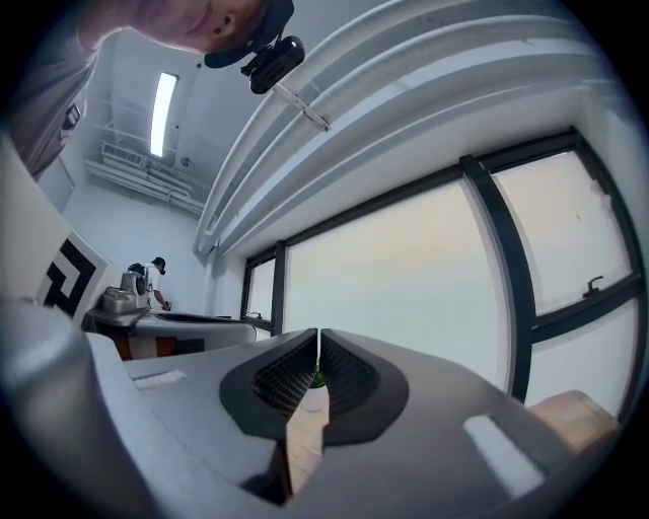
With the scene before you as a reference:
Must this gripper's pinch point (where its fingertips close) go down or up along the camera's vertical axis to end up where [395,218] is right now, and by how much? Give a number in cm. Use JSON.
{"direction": "up", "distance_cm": 29.0}

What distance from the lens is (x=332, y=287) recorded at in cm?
106.1

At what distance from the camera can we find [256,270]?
188.6 centimetres

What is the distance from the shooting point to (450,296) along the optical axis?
584mm

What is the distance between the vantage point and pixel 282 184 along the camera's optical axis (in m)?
1.105

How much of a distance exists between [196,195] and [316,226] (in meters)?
2.543

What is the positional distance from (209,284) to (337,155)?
247.5 cm

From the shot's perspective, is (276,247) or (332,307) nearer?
(332,307)

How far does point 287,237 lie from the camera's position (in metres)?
1.487

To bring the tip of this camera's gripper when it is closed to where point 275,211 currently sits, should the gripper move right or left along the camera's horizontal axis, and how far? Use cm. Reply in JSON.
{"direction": "left", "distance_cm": 42.0}

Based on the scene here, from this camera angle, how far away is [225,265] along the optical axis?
196.1 cm

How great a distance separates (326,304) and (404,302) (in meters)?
0.533

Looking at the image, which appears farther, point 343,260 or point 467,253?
point 343,260

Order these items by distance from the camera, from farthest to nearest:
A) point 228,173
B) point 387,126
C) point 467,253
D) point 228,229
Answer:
point 228,229 → point 228,173 → point 387,126 → point 467,253

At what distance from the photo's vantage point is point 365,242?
968mm

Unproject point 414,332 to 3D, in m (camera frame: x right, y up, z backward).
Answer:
(0.442, -0.374, -0.652)

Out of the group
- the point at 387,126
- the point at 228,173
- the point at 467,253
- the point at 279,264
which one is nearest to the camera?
the point at 467,253

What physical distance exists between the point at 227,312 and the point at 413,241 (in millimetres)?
2088

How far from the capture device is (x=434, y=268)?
66.5 cm

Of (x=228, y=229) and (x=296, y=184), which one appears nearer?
(x=296, y=184)

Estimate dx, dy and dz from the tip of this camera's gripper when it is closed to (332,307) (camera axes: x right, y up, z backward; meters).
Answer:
(0.056, -0.291, -0.913)

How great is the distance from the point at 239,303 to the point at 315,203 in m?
1.677

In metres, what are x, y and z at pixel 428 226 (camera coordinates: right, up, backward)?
(0.555, 0.167, -0.723)

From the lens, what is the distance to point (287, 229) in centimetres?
132.7

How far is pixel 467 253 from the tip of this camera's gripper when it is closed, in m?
0.825

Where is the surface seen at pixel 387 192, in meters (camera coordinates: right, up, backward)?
(0.392, 0.409, -0.873)

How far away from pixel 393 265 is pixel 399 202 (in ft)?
1.302
